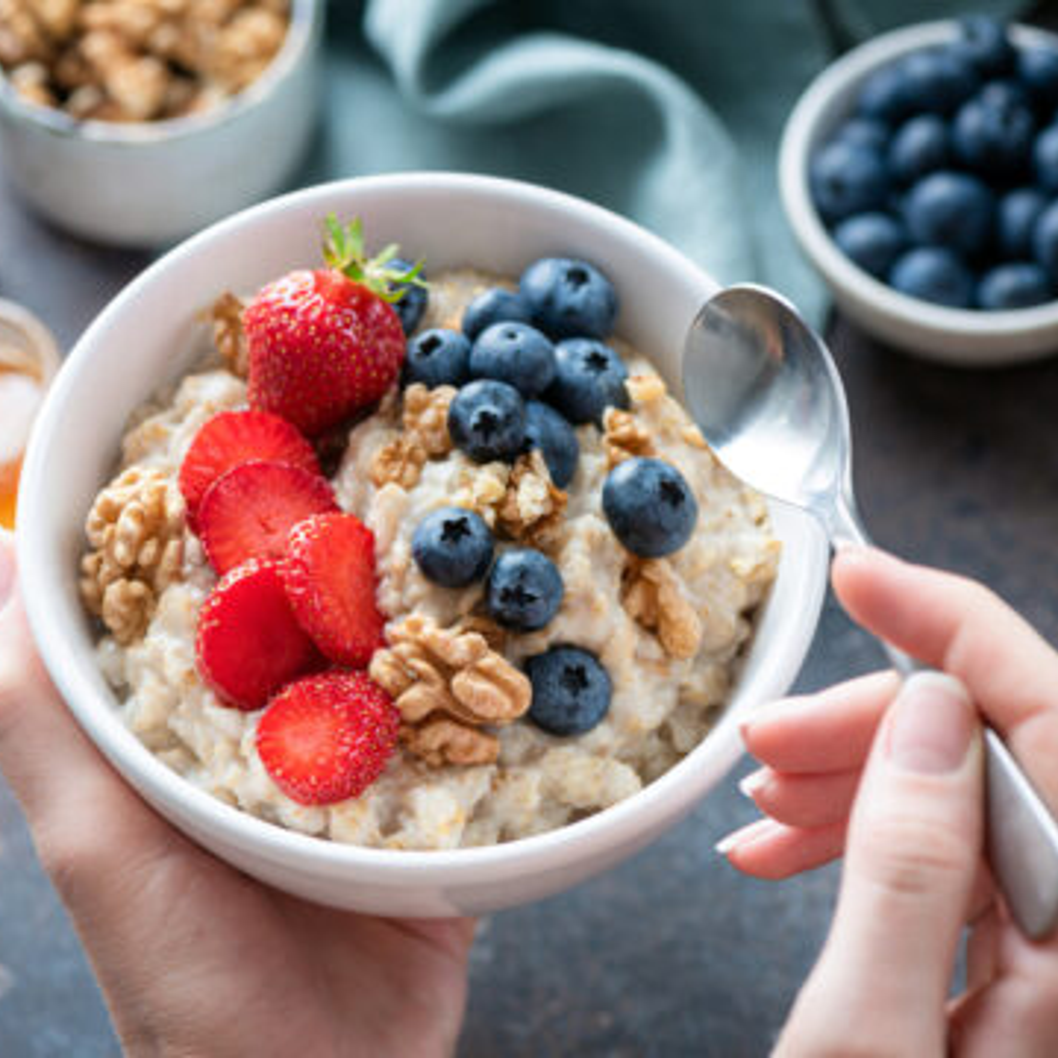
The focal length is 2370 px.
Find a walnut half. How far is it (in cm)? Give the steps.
Position in the image: (133, 551)
Opposite edges: (116, 639), (148, 471)
Apparent size = sqrt((148 - 116)^2 + (639 - 471)^2) = 171 px
Real size ≈ 3.0 cm
Depth = focal length * real size / apparent size = 2370 * 3.0 / 171 = 41.6 cm
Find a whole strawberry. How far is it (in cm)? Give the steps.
Position in the image: (327, 333)
Opposite edges: (286, 418), (360, 224)
Apparent size = sqrt((360 - 286)^2 + (418 - 224)^2) = 208 px
Real size ≈ 3.7 cm
Depth = focal length * real size / apparent size = 2370 * 3.7 / 208 = 42.2 cm
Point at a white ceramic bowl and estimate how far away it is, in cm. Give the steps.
Position in the image: (183, 345)
Opposite edges: (224, 221), (559, 886)
Apparent size = sqrt((559 - 224)^2 + (886 - 221)^2) = 745 px
Real size ≈ 13.7 cm
Depth = focal length * real size / apparent size = 2370 * 13.7 / 745 = 43.6 cm
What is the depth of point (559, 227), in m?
0.449
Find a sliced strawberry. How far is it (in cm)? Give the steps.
Position in the image: (336, 586)
Opposite edges: (318, 515), (354, 665)
Apparent size = sqrt((354 - 318)^2 + (665 - 515)^2) = 154 px
Real size ≈ 2.6 cm
Depth = focal length * real size / apparent size = 2370 * 2.6 / 154 = 40.0 cm
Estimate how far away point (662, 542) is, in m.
0.409
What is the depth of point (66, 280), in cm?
60.2
